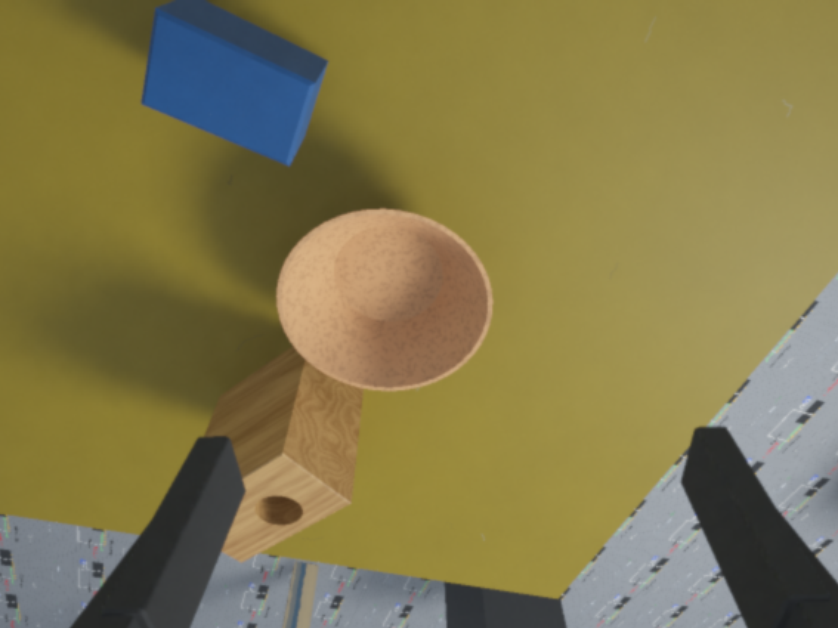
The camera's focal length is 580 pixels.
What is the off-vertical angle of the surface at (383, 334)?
Approximately 34 deg
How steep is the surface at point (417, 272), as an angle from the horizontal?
Approximately 0 deg
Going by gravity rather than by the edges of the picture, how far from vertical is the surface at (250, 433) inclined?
Approximately 0 deg
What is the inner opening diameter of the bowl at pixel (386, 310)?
Approximately 8.3 cm
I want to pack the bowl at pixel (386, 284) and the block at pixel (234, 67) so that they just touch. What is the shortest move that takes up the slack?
Approximately 2.3 cm
